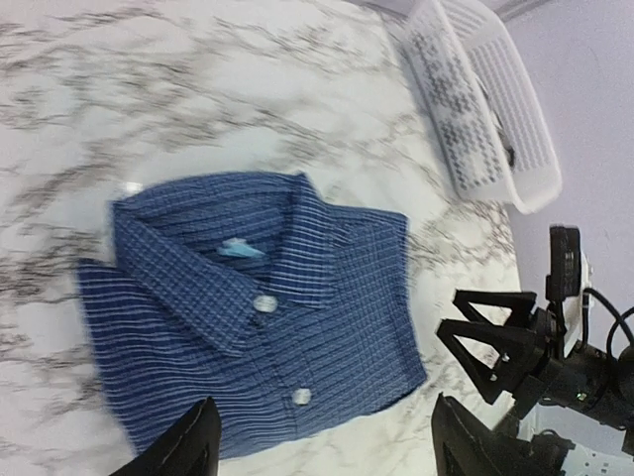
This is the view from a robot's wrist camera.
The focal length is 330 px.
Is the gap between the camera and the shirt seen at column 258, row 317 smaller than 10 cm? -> no
